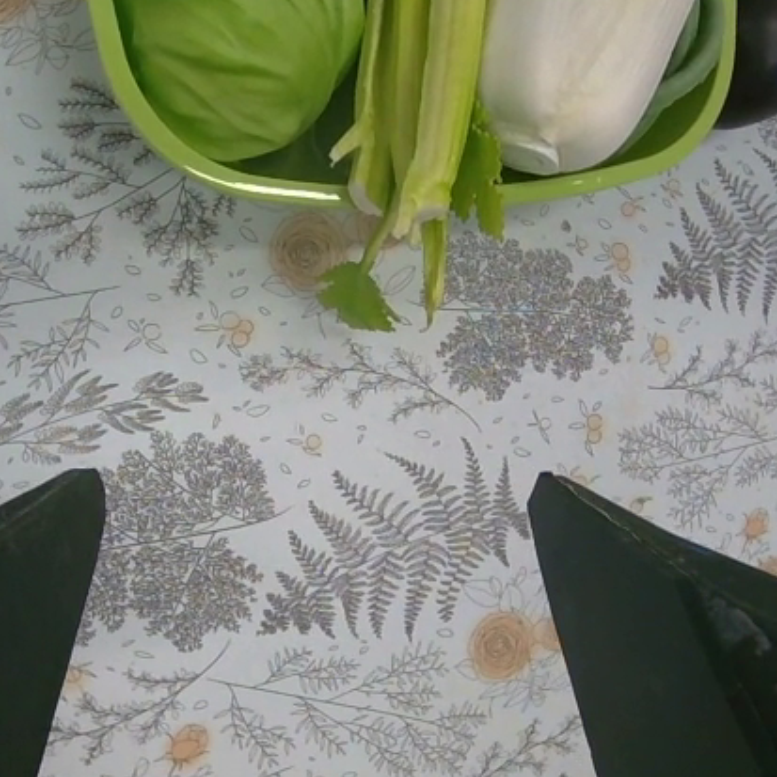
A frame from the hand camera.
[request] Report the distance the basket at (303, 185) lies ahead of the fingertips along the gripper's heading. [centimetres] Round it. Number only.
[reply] 16
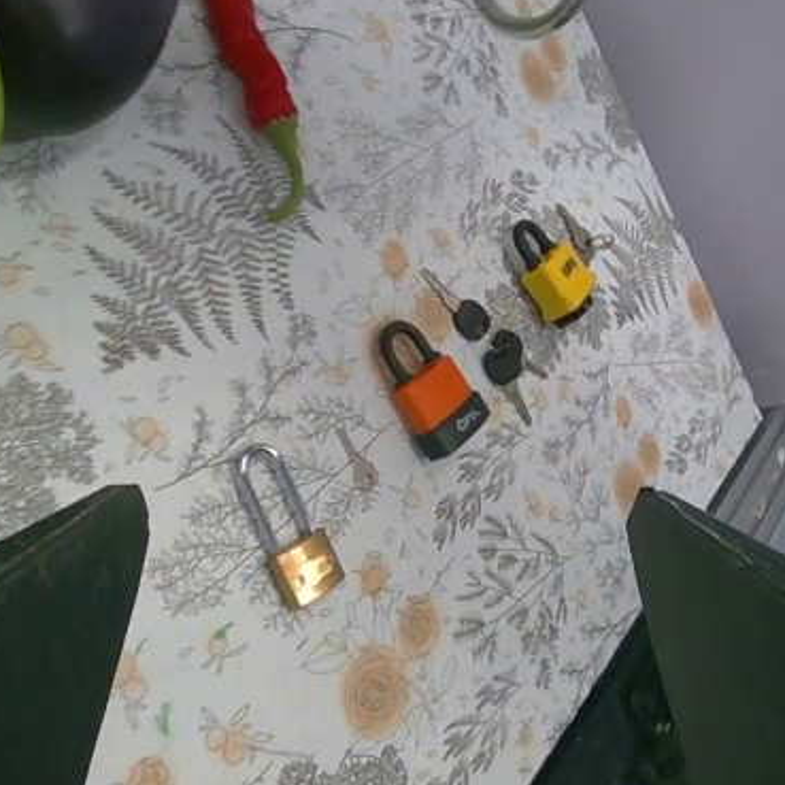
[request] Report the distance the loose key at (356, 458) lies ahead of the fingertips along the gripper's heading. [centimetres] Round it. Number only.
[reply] 16
